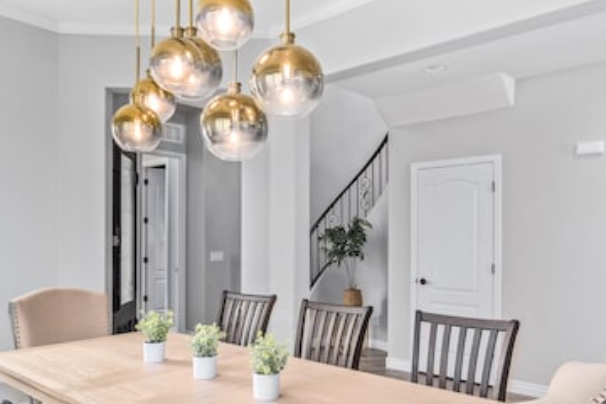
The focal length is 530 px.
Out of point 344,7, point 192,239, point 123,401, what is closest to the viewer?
point 123,401

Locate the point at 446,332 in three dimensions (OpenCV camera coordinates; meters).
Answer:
(0.62, 0.56, 2.26)

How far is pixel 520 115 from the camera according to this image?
4439mm

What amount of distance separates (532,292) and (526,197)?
773mm

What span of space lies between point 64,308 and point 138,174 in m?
2.47

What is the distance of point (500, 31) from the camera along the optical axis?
3152 mm

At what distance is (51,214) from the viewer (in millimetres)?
3851

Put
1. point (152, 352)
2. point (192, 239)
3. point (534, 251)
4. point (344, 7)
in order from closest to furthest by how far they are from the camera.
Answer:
point (152, 352) < point (344, 7) < point (534, 251) < point (192, 239)

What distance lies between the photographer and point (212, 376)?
1.99 m

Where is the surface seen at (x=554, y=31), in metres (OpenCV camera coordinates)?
(1.56, -1.05, 3.38)

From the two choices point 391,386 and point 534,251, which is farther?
point 534,251

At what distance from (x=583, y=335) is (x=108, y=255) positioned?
3.72m

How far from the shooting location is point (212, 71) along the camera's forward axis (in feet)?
6.86

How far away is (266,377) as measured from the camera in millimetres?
1733

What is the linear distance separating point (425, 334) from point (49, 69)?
158 inches

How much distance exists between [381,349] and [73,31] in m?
4.34

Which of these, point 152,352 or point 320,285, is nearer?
point 152,352

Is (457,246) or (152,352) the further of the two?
(457,246)

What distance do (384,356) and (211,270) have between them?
7.22 feet

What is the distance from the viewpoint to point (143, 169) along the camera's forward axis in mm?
6325

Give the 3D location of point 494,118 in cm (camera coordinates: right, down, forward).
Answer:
(163, -70, 459)

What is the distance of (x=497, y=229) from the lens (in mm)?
4535

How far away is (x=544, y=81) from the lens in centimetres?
433
